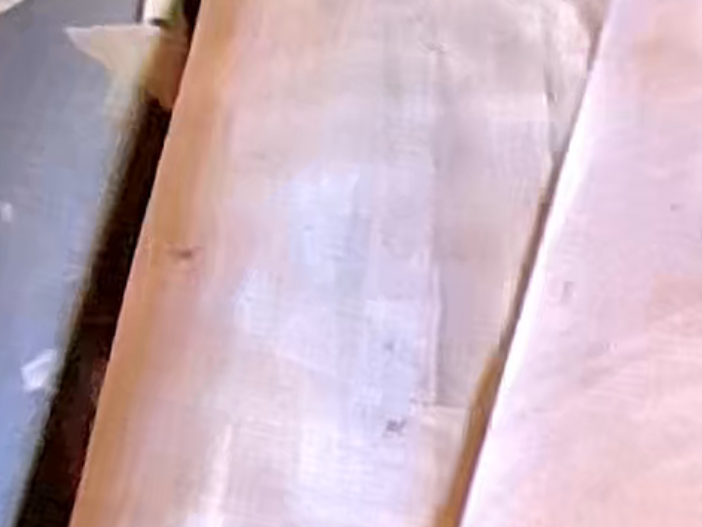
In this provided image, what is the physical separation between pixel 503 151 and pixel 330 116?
0.526ft

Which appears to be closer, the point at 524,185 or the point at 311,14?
the point at 524,185

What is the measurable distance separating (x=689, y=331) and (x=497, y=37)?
1.297 ft

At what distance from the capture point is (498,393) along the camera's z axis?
0.739m

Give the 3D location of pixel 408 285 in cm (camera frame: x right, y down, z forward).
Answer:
(4.2, 1.7, 80.6)

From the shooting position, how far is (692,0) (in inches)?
40.20

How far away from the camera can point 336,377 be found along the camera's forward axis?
748 mm

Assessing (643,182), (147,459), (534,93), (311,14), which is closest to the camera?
(147,459)

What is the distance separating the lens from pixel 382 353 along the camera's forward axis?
76.4 centimetres

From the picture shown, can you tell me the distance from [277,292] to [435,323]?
0.122 meters

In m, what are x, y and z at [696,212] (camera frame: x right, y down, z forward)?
(0.256, -0.037, 0.815)

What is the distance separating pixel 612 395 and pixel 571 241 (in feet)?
0.488

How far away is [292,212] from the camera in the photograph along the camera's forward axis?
86.4 cm

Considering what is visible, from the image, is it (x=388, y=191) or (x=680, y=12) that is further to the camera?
(x=680, y=12)

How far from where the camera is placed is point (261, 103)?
3.223ft

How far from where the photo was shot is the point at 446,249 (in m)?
0.831

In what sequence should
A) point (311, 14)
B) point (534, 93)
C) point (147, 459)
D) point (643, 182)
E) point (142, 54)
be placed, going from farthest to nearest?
point (142, 54) > point (311, 14) > point (534, 93) > point (643, 182) > point (147, 459)

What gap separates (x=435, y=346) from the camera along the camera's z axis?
30.44 inches

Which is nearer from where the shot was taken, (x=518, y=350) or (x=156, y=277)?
(x=518, y=350)

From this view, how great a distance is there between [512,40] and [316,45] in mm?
190

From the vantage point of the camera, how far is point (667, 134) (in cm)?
88.1

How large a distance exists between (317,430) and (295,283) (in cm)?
13.3

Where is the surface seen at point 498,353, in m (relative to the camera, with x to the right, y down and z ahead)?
(0.105, 0.065, 0.767)
